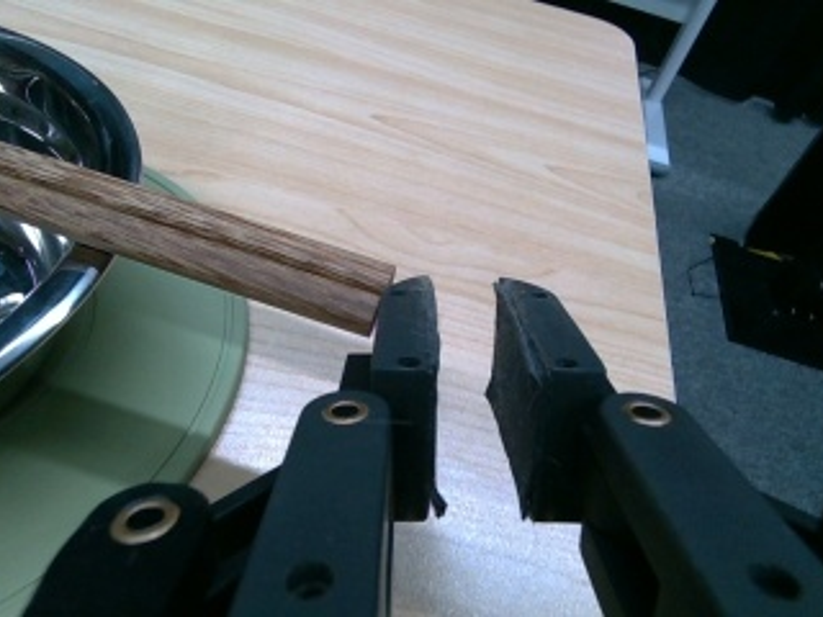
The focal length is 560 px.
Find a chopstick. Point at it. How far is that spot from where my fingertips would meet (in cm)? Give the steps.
Where the fingertips would meet: at (462, 351), depth ≈ 11.2 cm
Chopstick: at (16, 188), depth ≈ 9.9 cm
Forward = object depth - fingertip depth = 9.9 - 11.2 = -1.3 cm
Right of the fingertips ≈ -8.1 cm
Down from the fingertips ≈ -3.0 cm
Total distance = √(forward² + right² + down²) = √((-1.3)² + (-8.1)² + (-3.0)²) = 8.7 cm
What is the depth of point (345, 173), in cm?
20.7
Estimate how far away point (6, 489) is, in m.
0.115
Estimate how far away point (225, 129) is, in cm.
21.1
